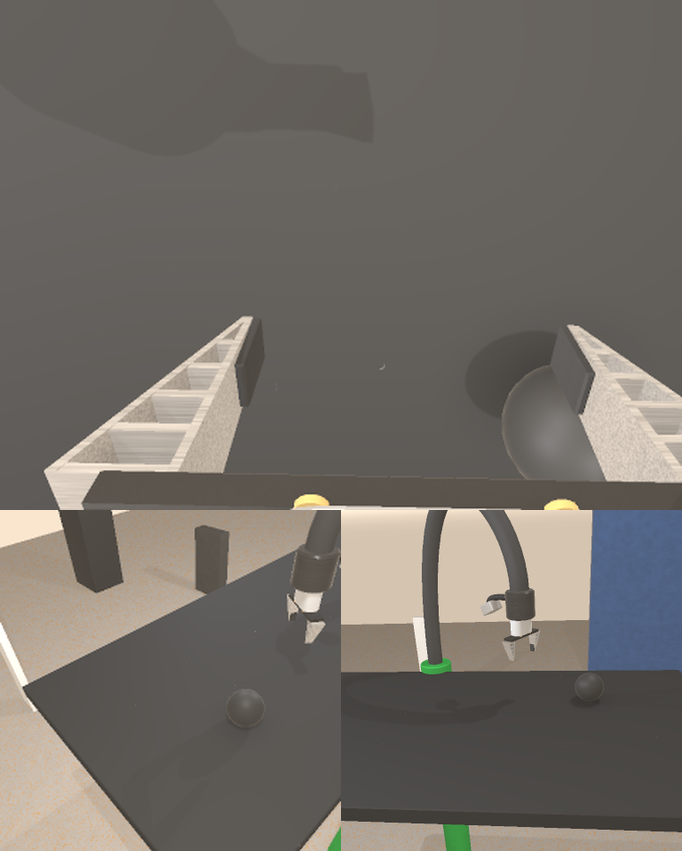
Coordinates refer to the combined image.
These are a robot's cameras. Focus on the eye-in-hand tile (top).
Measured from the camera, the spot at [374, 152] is 8.4 inches away.
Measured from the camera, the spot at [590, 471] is 8.2 inches away.
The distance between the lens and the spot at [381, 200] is 8.8 inches.
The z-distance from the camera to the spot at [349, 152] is 8.4 inches.
